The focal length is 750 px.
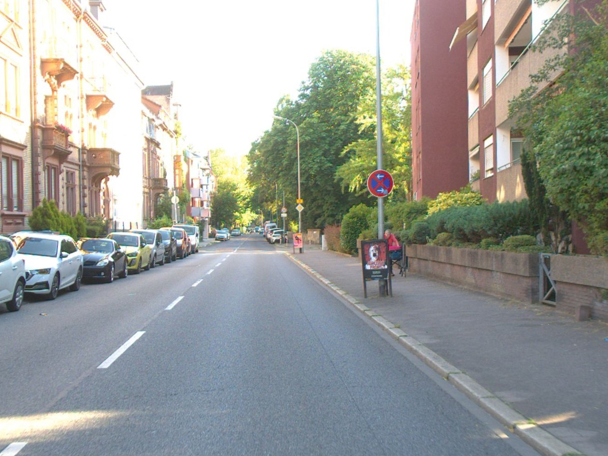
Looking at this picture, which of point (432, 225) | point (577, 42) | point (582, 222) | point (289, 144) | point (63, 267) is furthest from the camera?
point (289, 144)

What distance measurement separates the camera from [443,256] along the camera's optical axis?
800 inches

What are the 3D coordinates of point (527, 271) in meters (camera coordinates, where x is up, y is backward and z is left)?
(-0.76, -14.13, -4.15)

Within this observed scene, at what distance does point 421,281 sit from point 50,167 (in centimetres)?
2172

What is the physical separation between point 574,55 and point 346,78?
6224 centimetres

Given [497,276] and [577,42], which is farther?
[497,276]

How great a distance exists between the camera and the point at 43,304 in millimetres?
16661

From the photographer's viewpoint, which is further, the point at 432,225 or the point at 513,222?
the point at 432,225

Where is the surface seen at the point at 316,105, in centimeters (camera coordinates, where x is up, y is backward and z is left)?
(1157, -7466, -116)

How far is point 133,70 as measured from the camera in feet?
205

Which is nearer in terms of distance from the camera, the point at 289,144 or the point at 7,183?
the point at 7,183

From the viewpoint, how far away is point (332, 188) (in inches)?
2838

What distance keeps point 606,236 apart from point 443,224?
10394 millimetres

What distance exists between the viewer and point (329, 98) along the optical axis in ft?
251

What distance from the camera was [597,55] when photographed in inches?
444

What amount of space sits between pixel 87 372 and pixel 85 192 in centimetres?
3587

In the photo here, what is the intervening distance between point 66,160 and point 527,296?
2787cm

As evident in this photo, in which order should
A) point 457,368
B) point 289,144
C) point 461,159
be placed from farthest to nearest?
point 289,144, point 461,159, point 457,368

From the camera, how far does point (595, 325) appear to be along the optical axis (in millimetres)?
10713

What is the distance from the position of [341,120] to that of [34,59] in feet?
138

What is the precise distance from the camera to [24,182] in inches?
1245

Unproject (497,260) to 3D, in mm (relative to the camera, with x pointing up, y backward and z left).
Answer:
(-641, -15788, -4034)

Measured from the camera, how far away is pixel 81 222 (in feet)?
117
